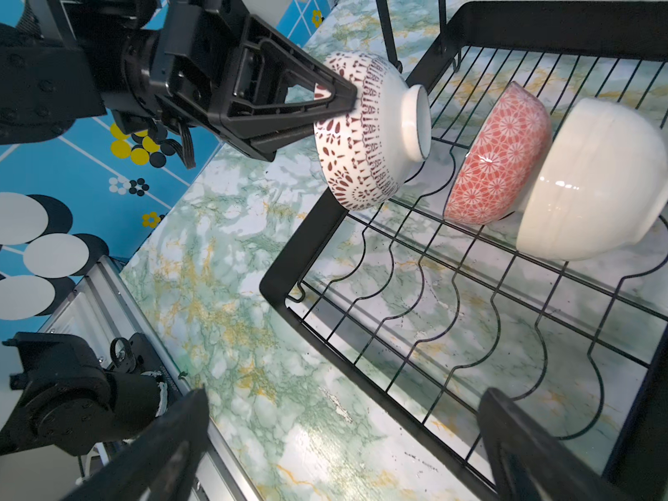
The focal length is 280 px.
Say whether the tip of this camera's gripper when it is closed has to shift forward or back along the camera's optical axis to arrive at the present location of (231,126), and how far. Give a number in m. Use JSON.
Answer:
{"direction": "forward", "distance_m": 0.086}

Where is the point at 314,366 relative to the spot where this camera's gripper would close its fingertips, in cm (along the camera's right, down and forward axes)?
(-2.1, 6.6, 20.2)

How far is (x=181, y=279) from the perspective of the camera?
1.376 ft

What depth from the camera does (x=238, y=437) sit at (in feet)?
0.98

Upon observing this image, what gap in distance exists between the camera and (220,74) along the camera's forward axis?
0.18 metres

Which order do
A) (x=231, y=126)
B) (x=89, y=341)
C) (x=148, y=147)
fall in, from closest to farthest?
(x=231, y=126), (x=89, y=341), (x=148, y=147)

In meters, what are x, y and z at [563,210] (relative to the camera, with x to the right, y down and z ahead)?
(0.150, -0.025, 0.182)

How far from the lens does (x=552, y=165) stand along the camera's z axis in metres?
0.18

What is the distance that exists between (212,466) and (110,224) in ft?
1.32

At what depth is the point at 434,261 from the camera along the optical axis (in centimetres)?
29.1

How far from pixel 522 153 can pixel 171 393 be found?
42.3 cm

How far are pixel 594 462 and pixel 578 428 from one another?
0.063 feet

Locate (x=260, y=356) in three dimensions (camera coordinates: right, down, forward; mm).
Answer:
(-84, 114, 326)

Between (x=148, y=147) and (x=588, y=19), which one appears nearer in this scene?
(x=588, y=19)

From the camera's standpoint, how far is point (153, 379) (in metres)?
0.34

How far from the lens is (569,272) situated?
24.4 cm

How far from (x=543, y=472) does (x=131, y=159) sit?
1.898 feet

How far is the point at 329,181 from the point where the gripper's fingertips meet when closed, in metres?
0.14

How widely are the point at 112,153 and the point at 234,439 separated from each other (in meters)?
0.43

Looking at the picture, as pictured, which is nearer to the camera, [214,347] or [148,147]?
[214,347]

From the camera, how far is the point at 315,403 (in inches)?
11.17

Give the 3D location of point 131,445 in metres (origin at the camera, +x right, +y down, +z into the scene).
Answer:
(-0.050, 0.045, 0.070)

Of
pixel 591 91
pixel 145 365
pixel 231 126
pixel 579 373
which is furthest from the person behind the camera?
pixel 145 365

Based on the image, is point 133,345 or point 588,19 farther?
point 133,345

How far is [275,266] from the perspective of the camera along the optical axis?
0.933 feet

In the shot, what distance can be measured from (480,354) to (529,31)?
347mm

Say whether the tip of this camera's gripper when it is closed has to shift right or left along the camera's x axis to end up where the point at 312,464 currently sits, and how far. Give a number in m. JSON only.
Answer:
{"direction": "left", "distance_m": 0.021}
